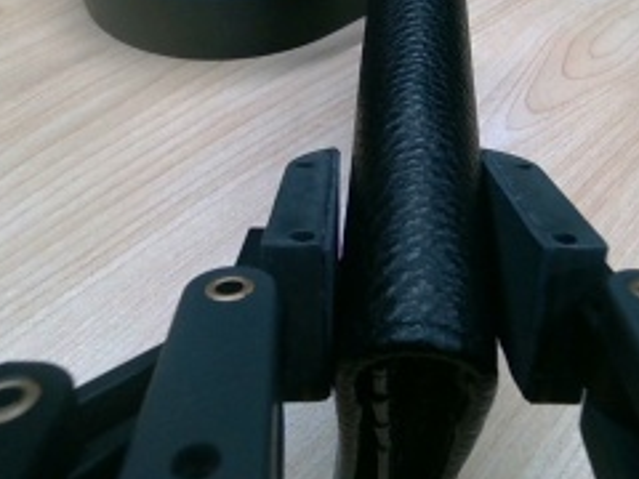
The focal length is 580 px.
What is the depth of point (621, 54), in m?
0.259
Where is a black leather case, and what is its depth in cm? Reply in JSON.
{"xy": [414, 97], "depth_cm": 10.6}
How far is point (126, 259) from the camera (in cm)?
18.0
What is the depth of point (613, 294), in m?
0.070
